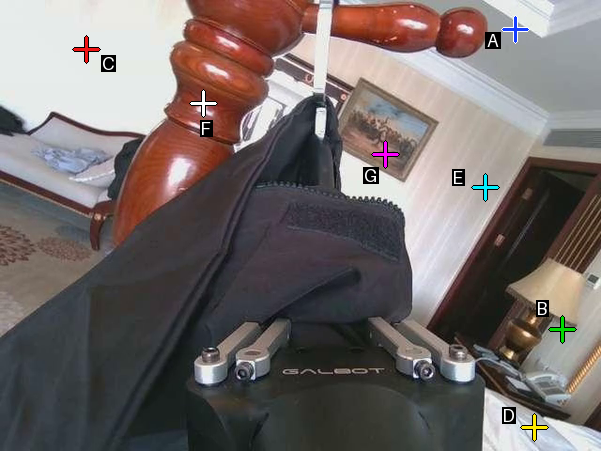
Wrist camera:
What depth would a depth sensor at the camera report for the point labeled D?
4.8 feet.
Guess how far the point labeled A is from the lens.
7.7 feet.
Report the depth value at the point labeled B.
8.0 feet.
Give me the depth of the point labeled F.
0.9 feet.
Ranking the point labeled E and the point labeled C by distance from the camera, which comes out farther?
The point labeled E.
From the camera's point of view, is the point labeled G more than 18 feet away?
No.
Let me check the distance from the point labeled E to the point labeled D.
8.2 feet.
